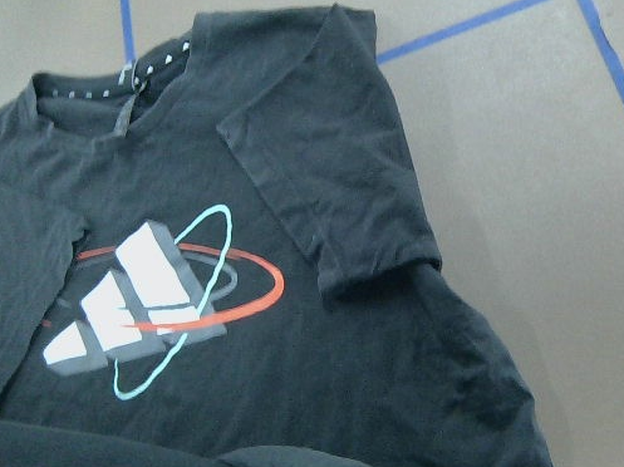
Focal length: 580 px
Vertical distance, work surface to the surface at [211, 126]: 0.0cm
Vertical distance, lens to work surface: 39.5cm
